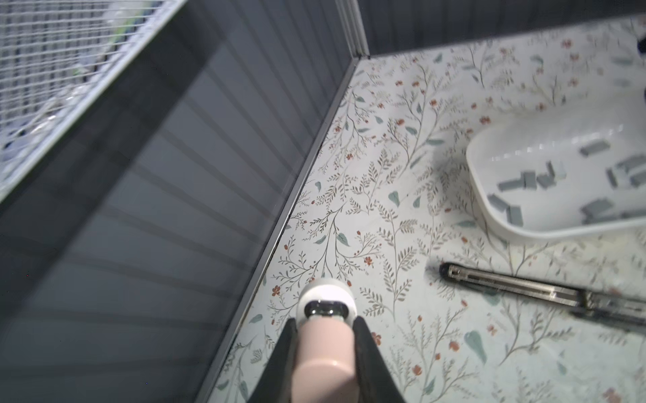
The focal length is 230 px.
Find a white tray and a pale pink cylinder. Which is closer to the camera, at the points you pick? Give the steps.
White tray: pixel (516, 146), depth: about 35.3 cm
Pale pink cylinder: pixel (324, 376), depth: about 6.8 cm
Compare the depths: 6.8 < 35.3
Answer: pale pink cylinder
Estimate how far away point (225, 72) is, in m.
0.367
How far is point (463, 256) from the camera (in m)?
0.329
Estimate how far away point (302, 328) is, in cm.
8.3
